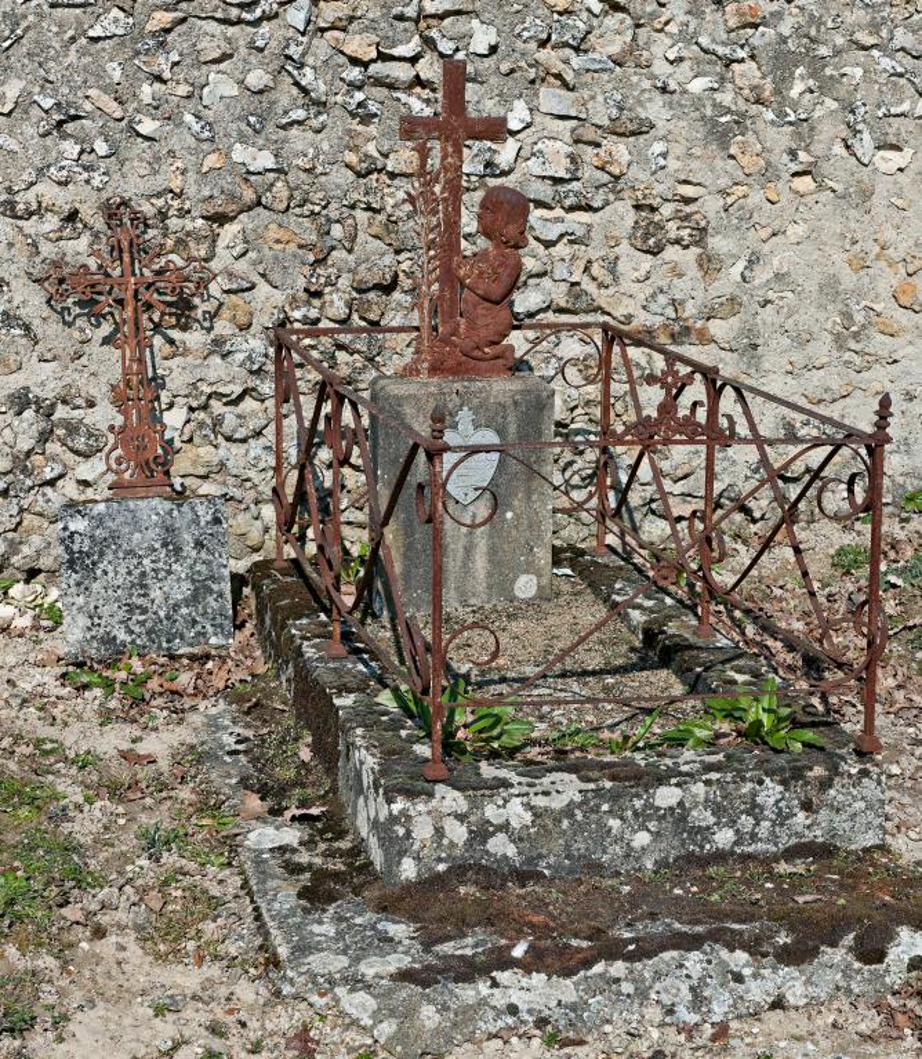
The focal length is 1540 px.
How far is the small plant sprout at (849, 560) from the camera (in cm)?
730.9
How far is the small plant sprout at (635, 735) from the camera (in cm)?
509.0
